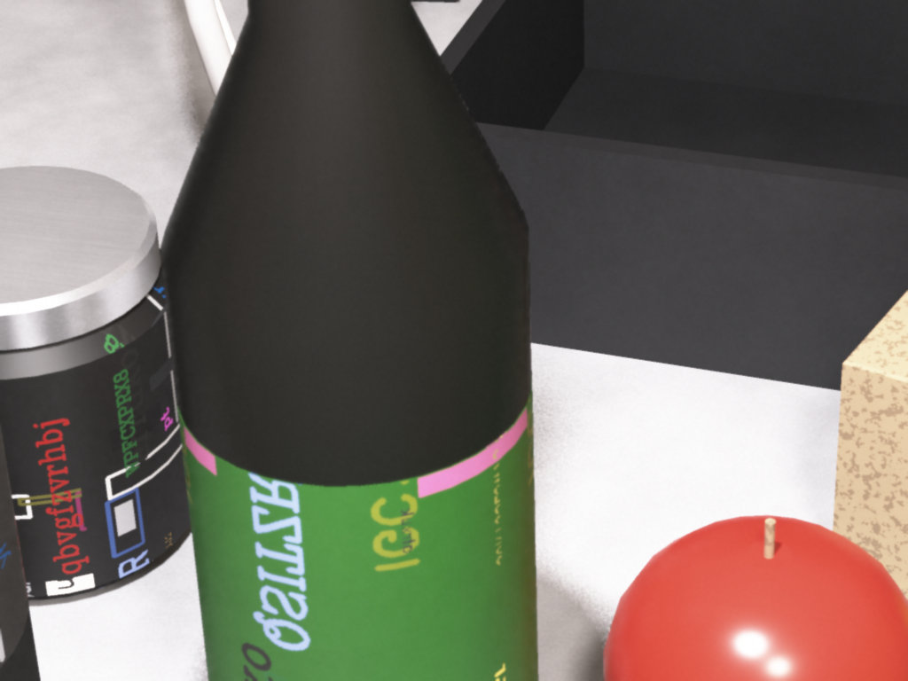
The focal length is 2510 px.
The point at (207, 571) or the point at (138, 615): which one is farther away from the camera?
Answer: I'd go with the point at (138, 615).
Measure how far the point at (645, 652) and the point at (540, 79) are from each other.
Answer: Estimated: 36.9cm.
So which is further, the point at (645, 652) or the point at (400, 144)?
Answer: The point at (645, 652), by depth.
